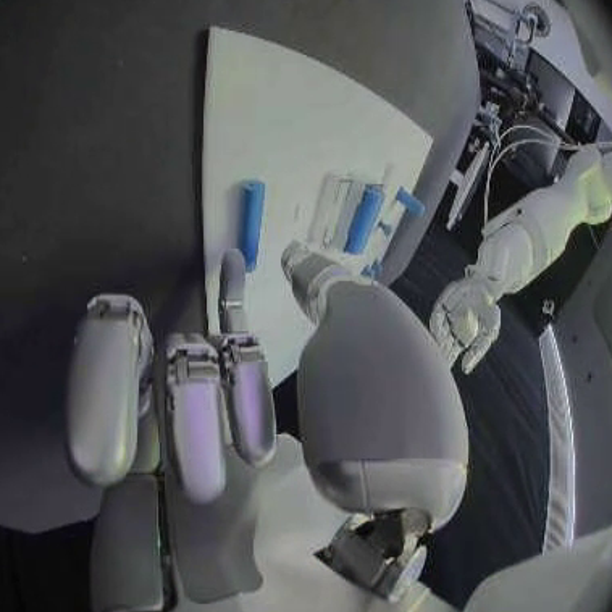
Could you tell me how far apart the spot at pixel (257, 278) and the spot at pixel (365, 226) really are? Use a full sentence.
The vector from the spot at pixel (257, 278) to the spot at pixel (365, 226) has a length of 11.9 centimetres.
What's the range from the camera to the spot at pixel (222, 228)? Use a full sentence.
Measured from the camera, the spot at pixel (222, 228) is 12.5 centimetres away.
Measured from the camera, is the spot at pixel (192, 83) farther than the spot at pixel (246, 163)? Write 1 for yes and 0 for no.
0
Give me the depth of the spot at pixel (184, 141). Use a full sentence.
The estimated depth of the spot at pixel (184, 141) from the camera is 8.3 centimetres.
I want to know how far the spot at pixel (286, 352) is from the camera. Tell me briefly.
The spot at pixel (286, 352) sits 33.1 centimetres from the camera.
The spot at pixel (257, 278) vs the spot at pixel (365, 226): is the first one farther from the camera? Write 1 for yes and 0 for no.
0
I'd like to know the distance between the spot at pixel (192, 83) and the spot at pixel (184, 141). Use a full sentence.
The direct distance between the spot at pixel (192, 83) and the spot at pixel (184, 141) works out to 2.3 centimetres.
